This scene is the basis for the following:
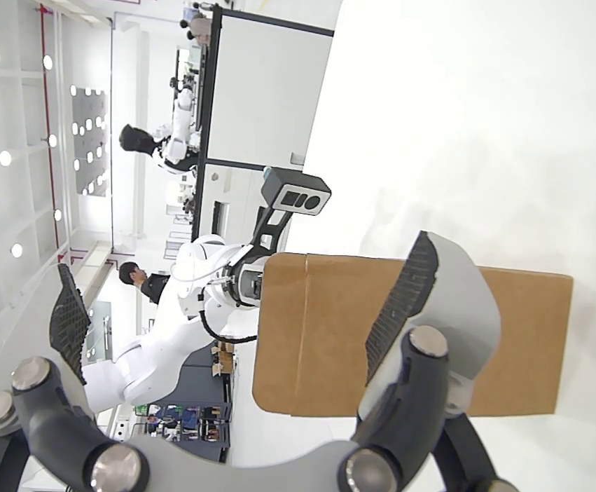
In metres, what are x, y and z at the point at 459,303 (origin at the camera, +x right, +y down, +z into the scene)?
(0.040, 0.014, 0.088)

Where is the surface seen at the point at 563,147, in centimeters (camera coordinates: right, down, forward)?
(16.2, -6.0, 21.2)

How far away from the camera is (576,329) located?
19.5 centimetres

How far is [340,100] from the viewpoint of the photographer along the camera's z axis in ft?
1.822

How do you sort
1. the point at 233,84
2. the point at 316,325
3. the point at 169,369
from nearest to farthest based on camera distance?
the point at 316,325, the point at 169,369, the point at 233,84

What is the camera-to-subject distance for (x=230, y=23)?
763 mm

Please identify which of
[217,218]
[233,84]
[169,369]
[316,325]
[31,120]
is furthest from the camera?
[31,120]

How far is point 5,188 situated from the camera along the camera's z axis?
480.3cm

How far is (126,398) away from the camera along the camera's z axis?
0.503m

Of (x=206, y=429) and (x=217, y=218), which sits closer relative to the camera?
(x=217, y=218)

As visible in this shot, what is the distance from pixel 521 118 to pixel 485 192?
0.056m

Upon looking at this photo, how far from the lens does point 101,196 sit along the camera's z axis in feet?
20.649

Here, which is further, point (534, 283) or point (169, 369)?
point (169, 369)

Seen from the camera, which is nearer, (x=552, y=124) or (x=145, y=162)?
(x=552, y=124)

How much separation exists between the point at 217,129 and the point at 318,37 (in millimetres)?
342

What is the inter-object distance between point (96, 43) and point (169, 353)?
7.008 m

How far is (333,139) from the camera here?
571 mm

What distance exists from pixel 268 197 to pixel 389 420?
285 mm

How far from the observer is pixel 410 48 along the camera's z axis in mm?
378

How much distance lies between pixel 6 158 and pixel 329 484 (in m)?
6.784

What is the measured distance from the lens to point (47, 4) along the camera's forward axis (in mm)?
4724

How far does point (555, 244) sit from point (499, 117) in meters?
0.107

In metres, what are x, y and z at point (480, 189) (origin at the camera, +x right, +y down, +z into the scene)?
(0.140, -0.044, 0.271)
